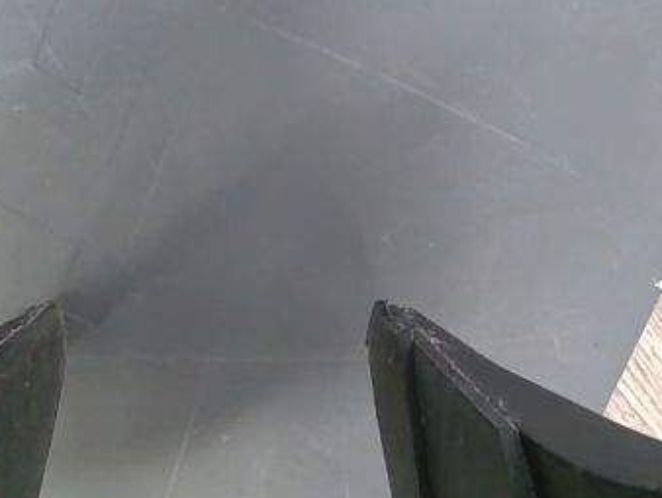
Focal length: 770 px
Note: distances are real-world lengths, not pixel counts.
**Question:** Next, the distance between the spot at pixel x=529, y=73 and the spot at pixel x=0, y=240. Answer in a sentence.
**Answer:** The real-world distance between the spot at pixel x=529, y=73 and the spot at pixel x=0, y=240 is approximately 11 centimeters.

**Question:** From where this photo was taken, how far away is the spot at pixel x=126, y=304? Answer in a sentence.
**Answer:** From the viewpoint of this photo, the spot at pixel x=126, y=304 is 15 centimeters away.

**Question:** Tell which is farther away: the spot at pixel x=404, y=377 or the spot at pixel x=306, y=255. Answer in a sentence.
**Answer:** From the camera's viewpoint, the farther of the spot at pixel x=404, y=377 and the spot at pixel x=306, y=255 is the spot at pixel x=306, y=255.

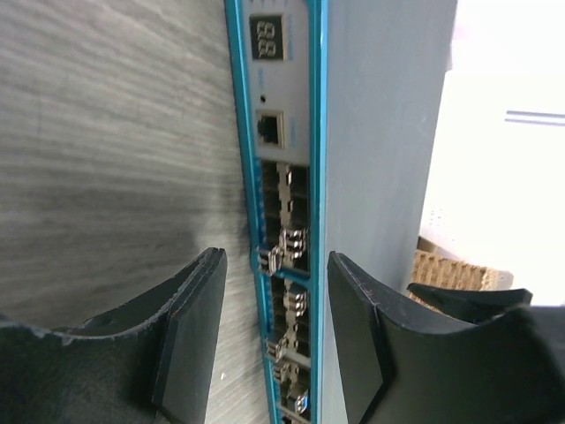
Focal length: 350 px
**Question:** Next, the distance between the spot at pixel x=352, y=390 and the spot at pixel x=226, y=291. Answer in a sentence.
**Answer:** The real-world distance between the spot at pixel x=352, y=390 and the spot at pixel x=226, y=291 is approximately 10 centimeters.

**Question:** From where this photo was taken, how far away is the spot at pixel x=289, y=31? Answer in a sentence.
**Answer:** From the viewpoint of this photo, the spot at pixel x=289, y=31 is 13 centimeters away.

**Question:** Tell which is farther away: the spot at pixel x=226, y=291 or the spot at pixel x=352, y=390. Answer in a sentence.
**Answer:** From the camera's viewpoint, the farther of the spot at pixel x=226, y=291 and the spot at pixel x=352, y=390 is the spot at pixel x=226, y=291.

